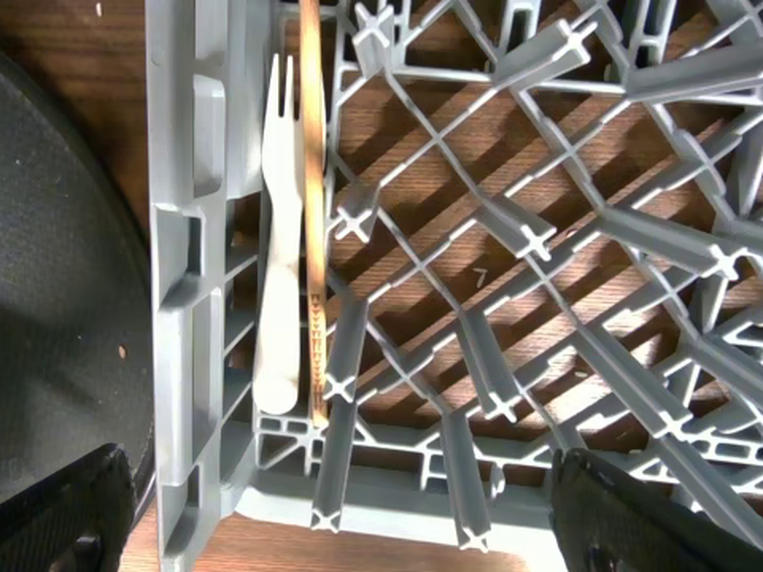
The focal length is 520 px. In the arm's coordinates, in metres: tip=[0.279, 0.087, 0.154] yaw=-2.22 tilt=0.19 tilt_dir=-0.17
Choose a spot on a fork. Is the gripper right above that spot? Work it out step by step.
Fork: at (275, 366)
Spot straight below the gripper: (374, 267)
Offset right in the picture ≈ -0.046 m
Offset up in the picture ≈ -0.045 m
Picture right, in the arm's axes = (cos(yaw), sin(yaw)) = (cos(-2.22), sin(-2.22)) = (-0.605, -0.797)
Picture up, in the arm's axes = (-sin(yaw), cos(yaw)) = (0.797, -0.605)
Move = offset right · picture right + offset up · picture up = -0.046 · (-0.605, -0.797) + (-0.045) · (0.797, -0.605) = (-0.008, 0.064) m
New position = tip + move = (0.279, 0.087) + (-0.008, 0.064) = (0.271, 0.151) m
Distance to move = √((-0.008)² + 0.064²) = 0.064 m
Lined up (within 0.02 m)? 0.064 ≥ 0.02, so no
